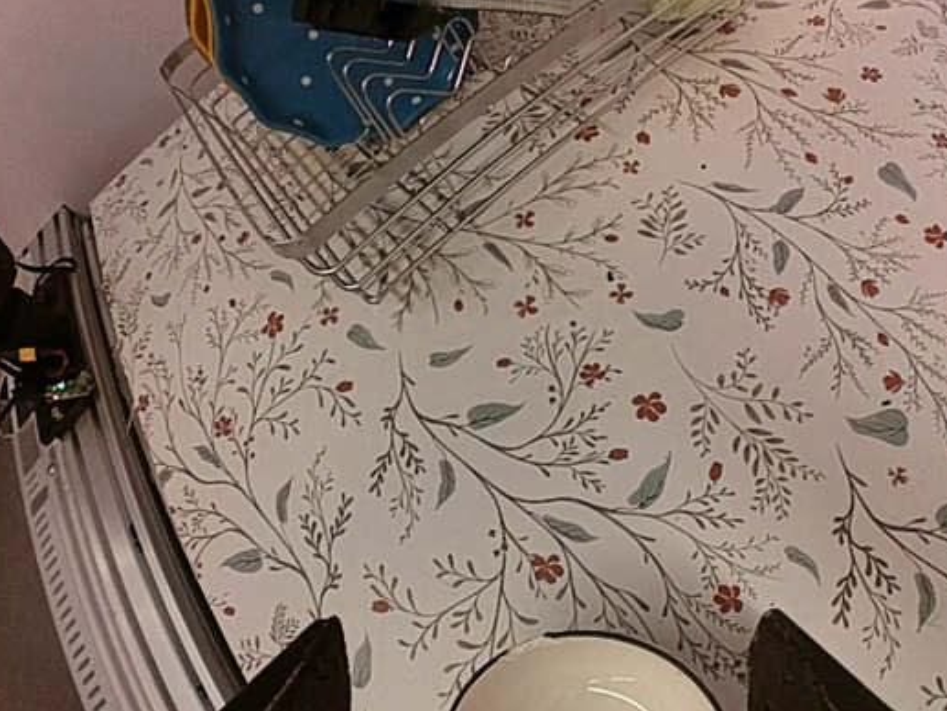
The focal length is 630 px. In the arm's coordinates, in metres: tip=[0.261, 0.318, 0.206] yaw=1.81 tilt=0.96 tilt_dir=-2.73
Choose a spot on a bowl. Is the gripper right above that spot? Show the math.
Bowl: at (577, 700)
Where the gripper would land: (631, 642)
Offset right in the image ≈ -0.033 m
Offset up in the image ≈ -0.028 m
Image right, in the arm's axes = (cos(yaw), sin(yaw)) = (cos(1.81), sin(1.81)) = (-0.237, 0.972)
Image up, in the arm's axes = (-sin(yaw), cos(yaw)) = (-0.972, -0.237)
Move = offset right × image right + offset up × image up = -0.033 × (-0.237, 0.972) + (-0.028) × (-0.972, -0.237) = (0.035, -0.025) m
Target = tip + move = (0.261, 0.318) + (0.035, -0.025) = (0.296, 0.293) m
Length of the move = √(0.035² + (-0.025)²) = 0.043 m
Lined up (within 0.02 m)? 0.043 ≥ 0.02, so no
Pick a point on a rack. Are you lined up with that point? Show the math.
Rack: at (537, 68)
Where the gripper would land: (631, 642)
Offset right in the image ≈ -0.019 m
Offset up in the image ≈ 0.259 m
Image right, in the arm's axes = (cos(yaw), sin(yaw)) = (cos(1.81), sin(1.81)) = (-0.237, 0.972)
Image up, in the arm's axes = (-sin(yaw), cos(yaw)) = (-0.972, -0.237)
Move = offset right × image right + offset up × image up = -0.019 × (-0.237, 0.972) + 0.259 × (-0.972, -0.237) = (-0.247, -0.080) m
Target = tip + move = (0.261, 0.318) + (-0.247, -0.080) = (0.014, 0.238) m
Length of the move = √((-0.247)² + (-0.080)²) = 0.260 m
Lined up (within 0.02 m)? 0.260 ≥ 0.02, so no
